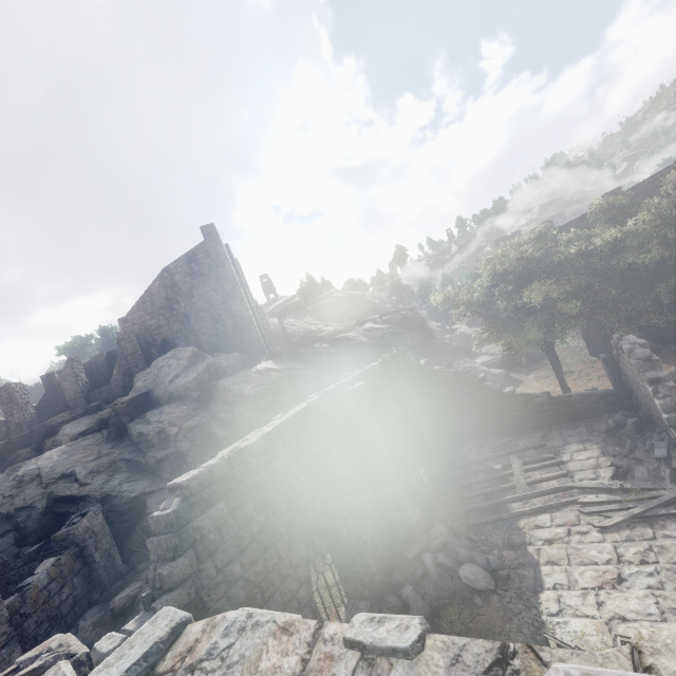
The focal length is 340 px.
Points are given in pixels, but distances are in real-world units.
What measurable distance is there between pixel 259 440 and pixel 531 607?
27.2 feet

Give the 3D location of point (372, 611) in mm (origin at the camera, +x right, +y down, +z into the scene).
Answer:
(1005, 7996, 9898)

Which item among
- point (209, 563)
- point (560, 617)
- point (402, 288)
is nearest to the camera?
point (209, 563)

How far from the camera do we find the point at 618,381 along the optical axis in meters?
16.2

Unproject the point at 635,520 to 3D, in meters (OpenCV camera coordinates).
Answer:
(8.87, 5.43, 10.08)

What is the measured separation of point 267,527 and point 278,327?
48.0 metres

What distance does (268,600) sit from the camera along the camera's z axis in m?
7.41

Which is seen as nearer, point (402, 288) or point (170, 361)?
point (170, 361)

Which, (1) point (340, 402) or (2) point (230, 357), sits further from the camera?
(2) point (230, 357)

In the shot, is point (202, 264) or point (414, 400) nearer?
point (414, 400)

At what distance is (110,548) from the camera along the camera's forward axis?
51.5 feet

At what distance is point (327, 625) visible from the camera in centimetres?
187

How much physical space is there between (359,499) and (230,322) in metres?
21.8

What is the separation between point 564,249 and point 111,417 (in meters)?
30.1

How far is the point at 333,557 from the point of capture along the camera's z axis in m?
10.2

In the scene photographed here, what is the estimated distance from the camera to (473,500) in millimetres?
13898

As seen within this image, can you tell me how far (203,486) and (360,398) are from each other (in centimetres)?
662

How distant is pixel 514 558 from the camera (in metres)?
10.5

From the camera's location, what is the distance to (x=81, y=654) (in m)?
4.70

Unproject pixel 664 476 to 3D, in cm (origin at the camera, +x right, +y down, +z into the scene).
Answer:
(1055, 448, 1091)

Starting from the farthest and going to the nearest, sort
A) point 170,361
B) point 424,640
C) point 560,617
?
point 170,361
point 560,617
point 424,640

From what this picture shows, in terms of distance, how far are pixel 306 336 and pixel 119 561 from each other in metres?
18.0

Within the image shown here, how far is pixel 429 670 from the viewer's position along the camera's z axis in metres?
1.46
